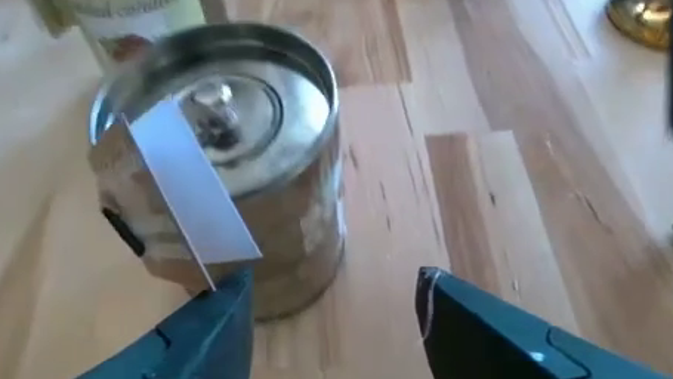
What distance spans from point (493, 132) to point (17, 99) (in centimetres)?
27.6

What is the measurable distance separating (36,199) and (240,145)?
158 mm

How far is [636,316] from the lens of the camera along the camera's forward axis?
0.19 m

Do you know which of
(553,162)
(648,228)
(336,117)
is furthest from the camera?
(553,162)

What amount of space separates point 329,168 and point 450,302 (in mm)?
67

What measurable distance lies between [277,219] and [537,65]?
200 mm

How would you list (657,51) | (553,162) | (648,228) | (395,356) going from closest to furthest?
(395,356) → (648,228) → (553,162) → (657,51)

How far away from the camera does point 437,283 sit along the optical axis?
0.314 feet

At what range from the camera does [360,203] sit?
22.5cm

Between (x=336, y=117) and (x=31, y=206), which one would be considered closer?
(x=336, y=117)

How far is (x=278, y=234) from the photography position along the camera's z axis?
145 mm

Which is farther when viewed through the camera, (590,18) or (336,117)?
(590,18)

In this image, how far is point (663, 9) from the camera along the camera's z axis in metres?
0.28

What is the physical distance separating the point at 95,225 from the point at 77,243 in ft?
0.04

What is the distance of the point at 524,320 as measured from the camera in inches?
3.13

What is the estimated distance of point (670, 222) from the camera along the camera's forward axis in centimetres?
21.4

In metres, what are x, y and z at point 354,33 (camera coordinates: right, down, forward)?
(0.010, -0.096, 0.297)

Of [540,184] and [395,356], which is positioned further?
[540,184]

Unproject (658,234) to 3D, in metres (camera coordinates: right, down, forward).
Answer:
(0.135, 0.019, 0.211)

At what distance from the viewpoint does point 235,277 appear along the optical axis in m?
0.10

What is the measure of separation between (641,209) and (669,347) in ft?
0.20

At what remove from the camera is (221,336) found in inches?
2.83

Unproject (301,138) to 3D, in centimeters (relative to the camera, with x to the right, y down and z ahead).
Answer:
(-1.1, -1.5, 13.8)
